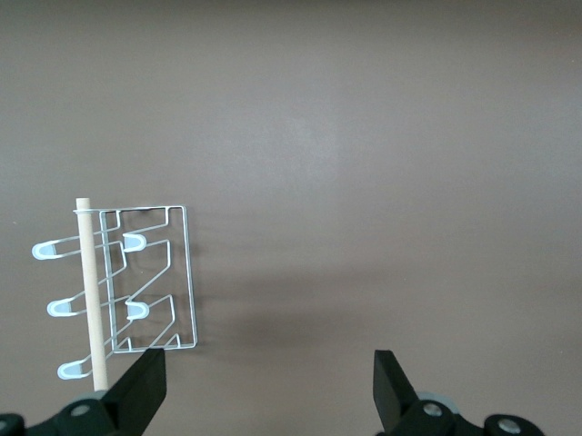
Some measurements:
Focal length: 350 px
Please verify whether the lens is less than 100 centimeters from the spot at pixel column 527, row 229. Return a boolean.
True
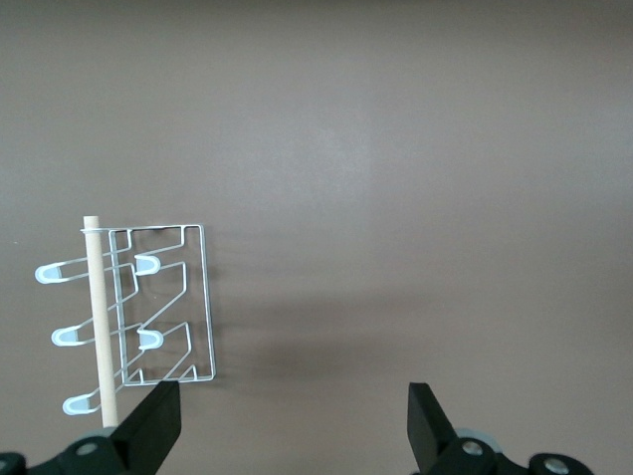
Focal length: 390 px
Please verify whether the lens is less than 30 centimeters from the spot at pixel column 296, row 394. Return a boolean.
False
